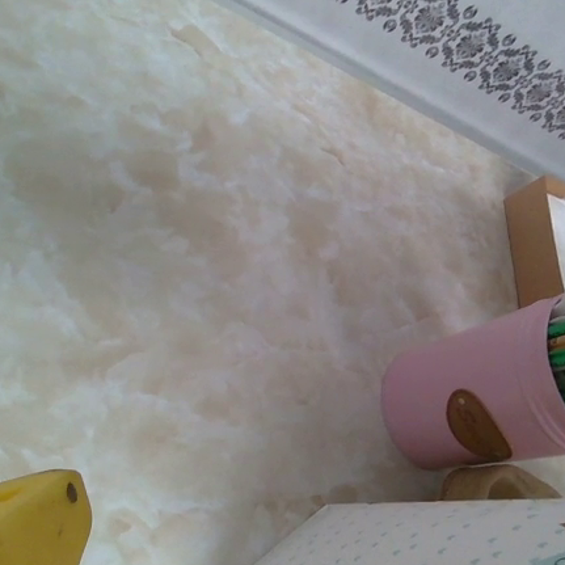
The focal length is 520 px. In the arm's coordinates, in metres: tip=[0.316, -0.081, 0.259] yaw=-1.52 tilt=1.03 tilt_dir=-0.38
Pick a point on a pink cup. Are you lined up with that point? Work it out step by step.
Pink cup: pixel (473, 397)
Spot straight below the gripper: (78, 530)
Gap right in the image ≈ 0.211 m
Gap up in the image ≈ 0.084 m
Image right, in the arm's axes = (cos(yaw), sin(yaw)) = (cos(-1.52), sin(-1.52)) = (0.051, -0.999)
Image up, in the arm's axes = (-sin(yaw), cos(yaw)) = (0.999, 0.051)
Move = gap right × image right + gap up × image up = 0.211 × (0.051, -0.999) + 0.084 × (0.999, 0.051) = (0.095, -0.207) m
Target = tip + move = (0.316, -0.081) + (0.095, -0.207) = (0.411, -0.288) m
Length of the move = √(0.095² + (-0.207)²) = 0.228 m
Lined up (within 0.02 m)? 0.228 ≥ 0.02, so no
